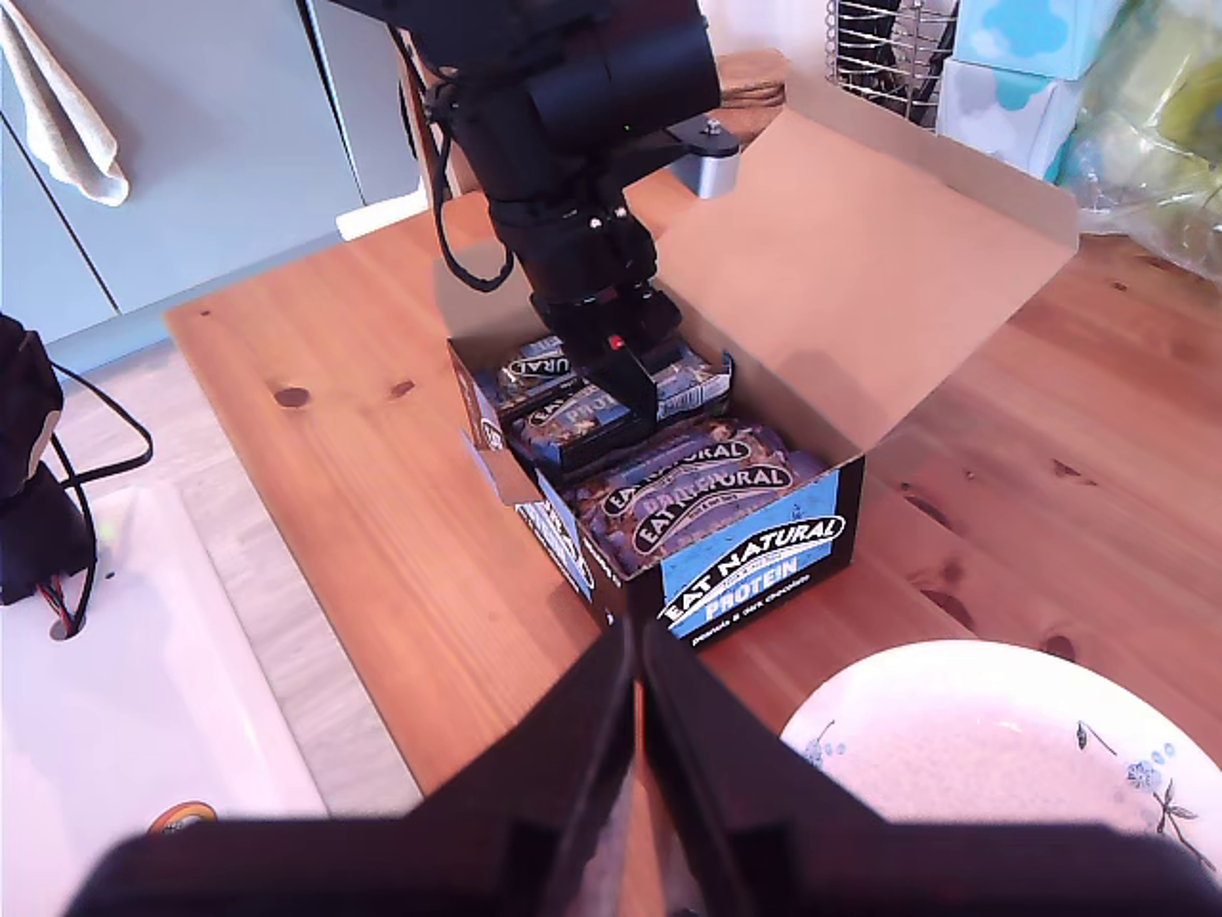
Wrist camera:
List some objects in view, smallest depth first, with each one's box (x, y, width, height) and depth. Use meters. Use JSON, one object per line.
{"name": "white floral plate", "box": [781, 640, 441, 239], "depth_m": 0.403}
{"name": "cardboard snack box", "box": [435, 80, 642, 566], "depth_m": 0.489}
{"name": "clear plastic bag", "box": [1058, 0, 164, 283], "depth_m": 0.665}
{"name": "blue tissue box", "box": [938, 59, 145, 122], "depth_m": 0.676}
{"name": "white towel", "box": [0, 0, 130, 206], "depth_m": 1.779}

